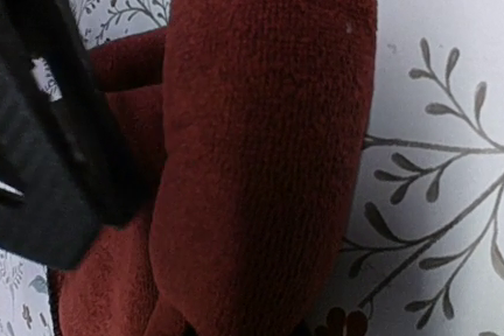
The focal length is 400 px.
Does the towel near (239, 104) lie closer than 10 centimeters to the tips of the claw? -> Yes
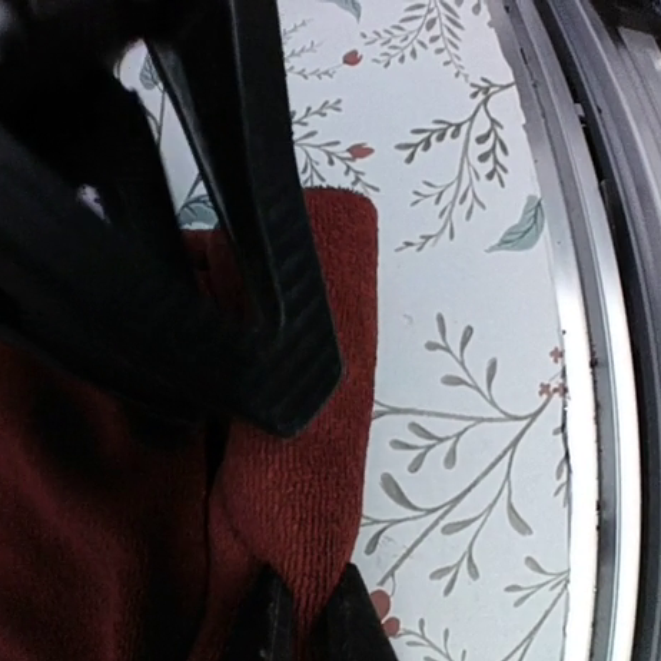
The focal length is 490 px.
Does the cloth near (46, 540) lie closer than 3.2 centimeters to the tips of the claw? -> No
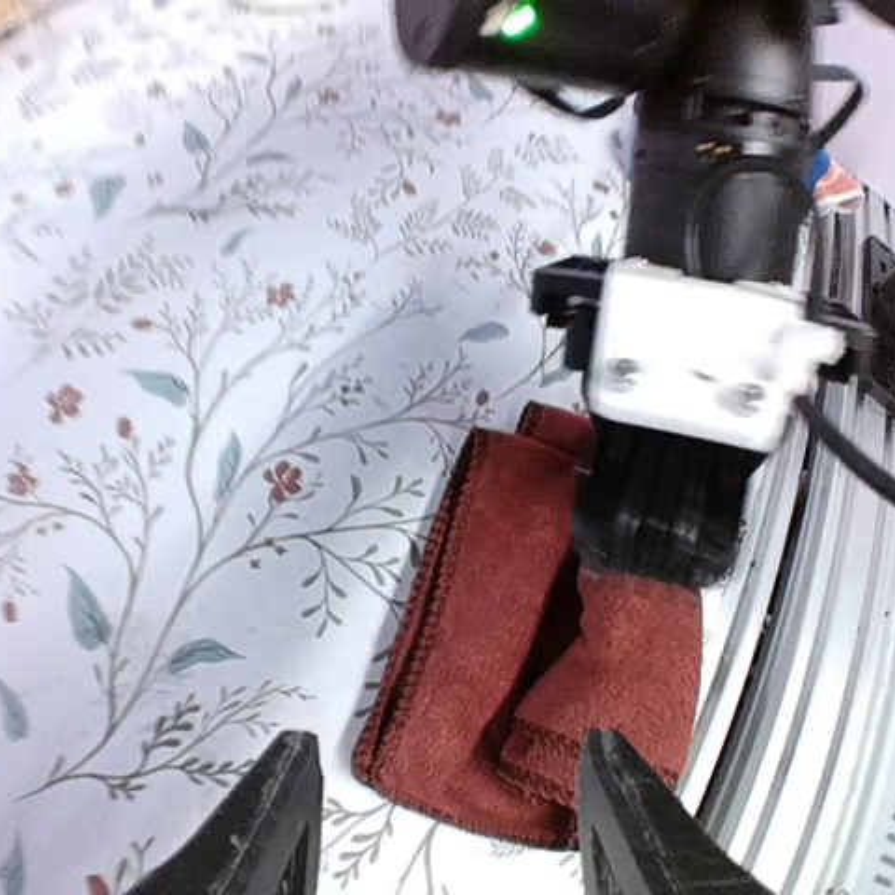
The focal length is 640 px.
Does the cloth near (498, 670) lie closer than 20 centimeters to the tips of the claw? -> Yes
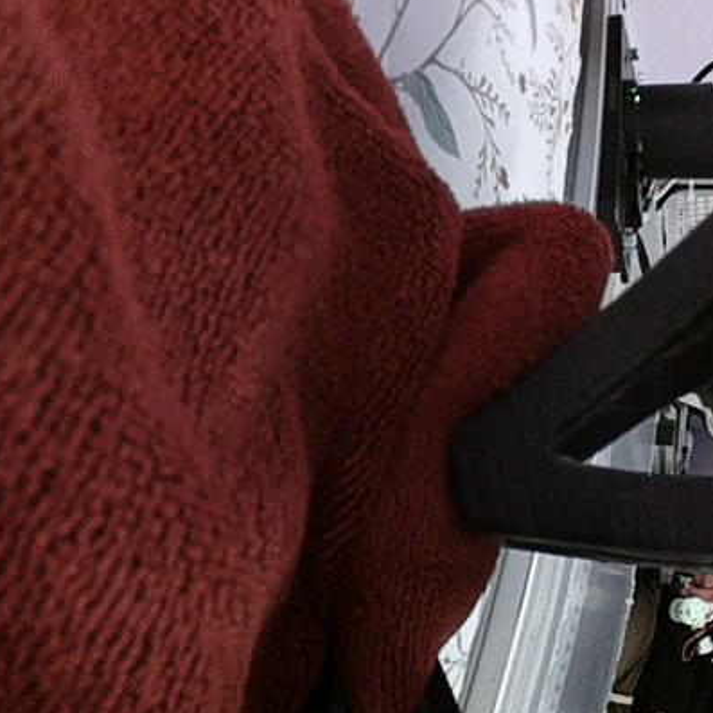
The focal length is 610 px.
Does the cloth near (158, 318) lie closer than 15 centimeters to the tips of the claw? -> Yes
